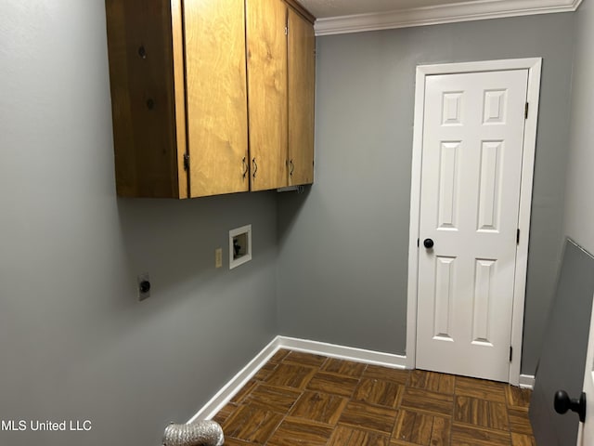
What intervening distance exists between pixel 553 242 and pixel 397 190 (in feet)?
3.25

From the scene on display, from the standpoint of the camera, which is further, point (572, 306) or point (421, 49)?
point (421, 49)

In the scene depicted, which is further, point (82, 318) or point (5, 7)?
point (82, 318)

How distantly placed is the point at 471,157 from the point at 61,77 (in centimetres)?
227

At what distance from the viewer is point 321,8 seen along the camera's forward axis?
2.62 m

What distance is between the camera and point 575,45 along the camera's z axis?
2.36m

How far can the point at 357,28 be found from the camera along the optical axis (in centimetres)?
277

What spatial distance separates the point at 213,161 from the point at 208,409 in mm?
1478

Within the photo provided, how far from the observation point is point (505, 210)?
2.63m

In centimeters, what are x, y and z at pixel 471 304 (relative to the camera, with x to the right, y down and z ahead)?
(116, 54, 279)

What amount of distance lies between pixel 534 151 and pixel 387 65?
1.06 metres

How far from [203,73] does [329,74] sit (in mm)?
1450

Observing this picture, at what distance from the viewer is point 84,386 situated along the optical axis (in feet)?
5.19

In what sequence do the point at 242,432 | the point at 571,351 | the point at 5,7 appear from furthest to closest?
the point at 242,432
the point at 571,351
the point at 5,7

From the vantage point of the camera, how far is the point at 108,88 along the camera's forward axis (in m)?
1.60

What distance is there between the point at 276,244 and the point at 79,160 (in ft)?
6.12

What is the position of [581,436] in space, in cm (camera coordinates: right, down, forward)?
(68, 51, 101)

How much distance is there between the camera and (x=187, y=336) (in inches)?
87.0

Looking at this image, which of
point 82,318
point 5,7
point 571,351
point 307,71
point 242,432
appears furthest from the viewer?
point 307,71

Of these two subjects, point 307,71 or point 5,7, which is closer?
point 5,7

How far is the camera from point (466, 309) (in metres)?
2.80

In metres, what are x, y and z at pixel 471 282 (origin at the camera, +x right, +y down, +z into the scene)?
(1.16, 0.40, 2.77)

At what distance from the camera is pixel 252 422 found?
238 cm
